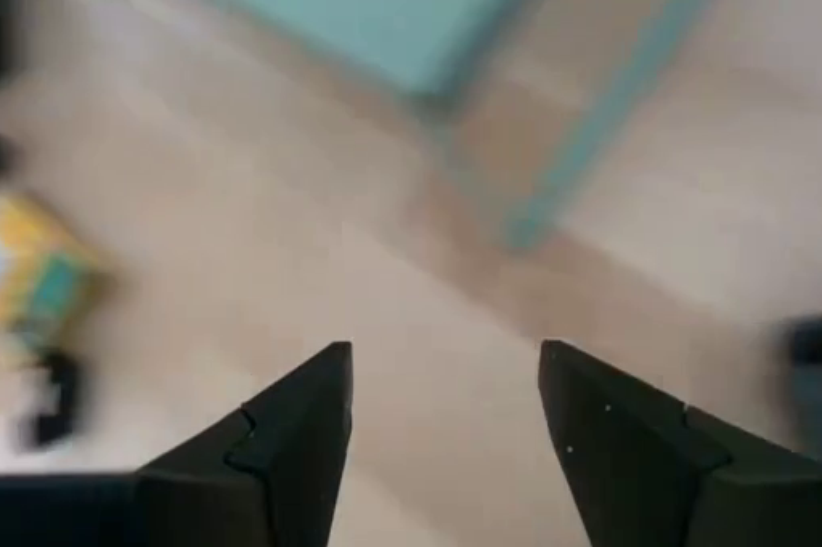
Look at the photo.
(1) The pale green perforated stand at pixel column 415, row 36 closer than 40 centimetres to the fingertips? Answer yes or no.
Solution: Yes
